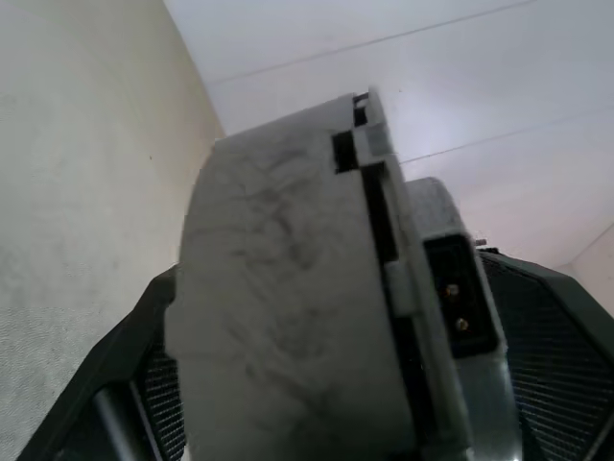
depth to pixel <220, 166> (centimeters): 7.4
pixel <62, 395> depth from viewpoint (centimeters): 5.9
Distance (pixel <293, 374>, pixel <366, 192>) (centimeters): 3.1
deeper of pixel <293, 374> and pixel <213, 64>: pixel <213, 64>
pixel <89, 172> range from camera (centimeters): 24.1
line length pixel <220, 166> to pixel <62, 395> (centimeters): 4.6
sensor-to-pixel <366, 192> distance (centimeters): 6.4
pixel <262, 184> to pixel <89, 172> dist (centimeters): 22.0
